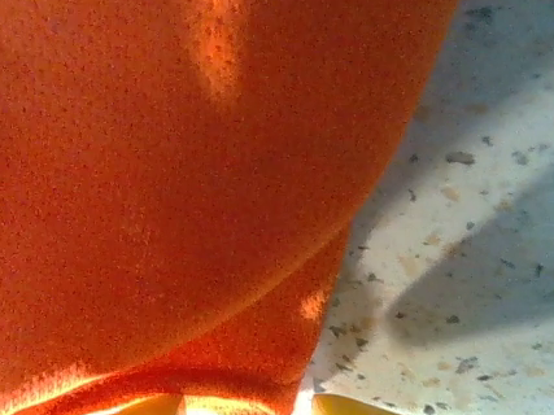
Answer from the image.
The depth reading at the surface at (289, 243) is 7 centimetres.
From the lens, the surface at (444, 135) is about 7 centimetres away.
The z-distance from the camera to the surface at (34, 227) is 7 centimetres.
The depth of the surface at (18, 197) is 7 centimetres.
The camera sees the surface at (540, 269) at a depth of 7 centimetres.
